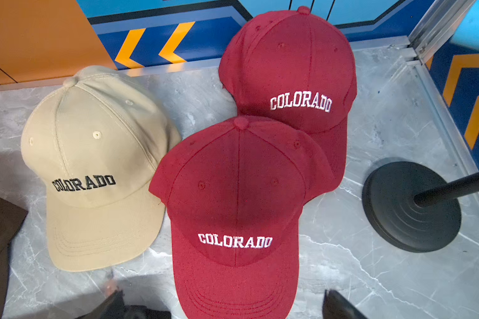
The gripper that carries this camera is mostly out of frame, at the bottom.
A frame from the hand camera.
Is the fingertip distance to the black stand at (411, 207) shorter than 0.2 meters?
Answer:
no
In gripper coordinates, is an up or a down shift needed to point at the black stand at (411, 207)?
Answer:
down
